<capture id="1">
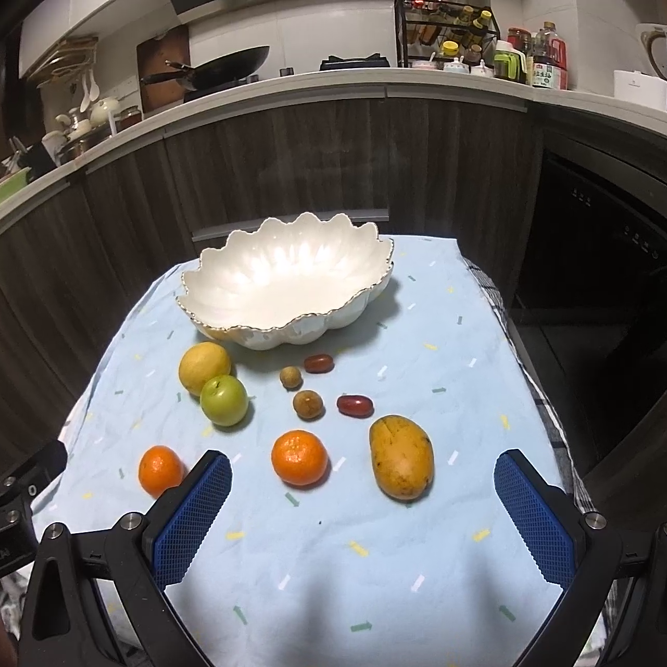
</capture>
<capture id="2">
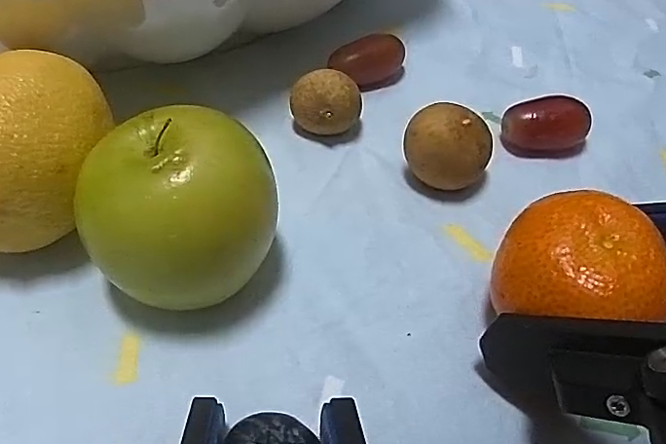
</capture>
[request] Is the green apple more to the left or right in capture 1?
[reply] left
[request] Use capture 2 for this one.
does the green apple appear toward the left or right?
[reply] left
